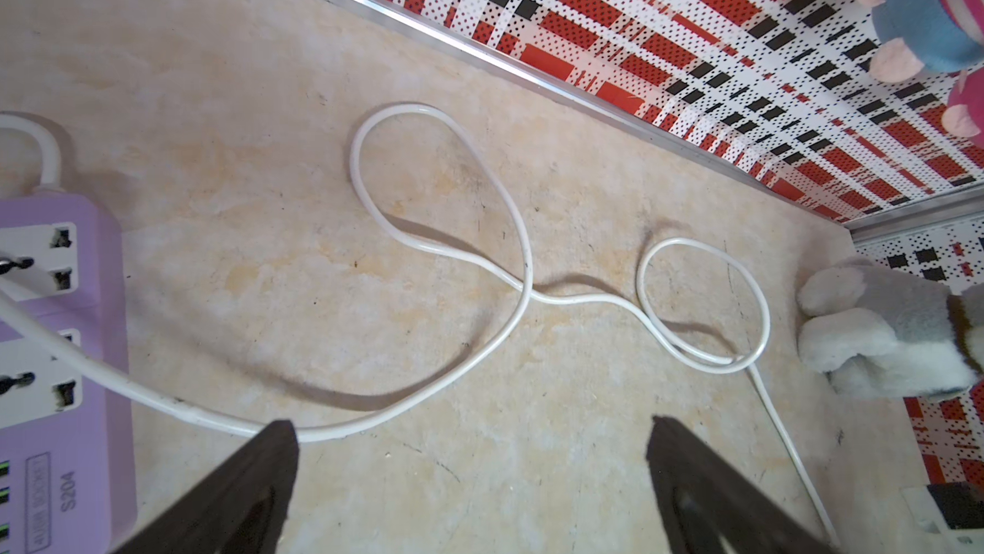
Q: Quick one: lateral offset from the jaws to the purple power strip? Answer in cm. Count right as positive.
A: -17.3
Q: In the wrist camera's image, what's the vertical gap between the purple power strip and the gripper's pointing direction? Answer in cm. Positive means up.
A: -8.4
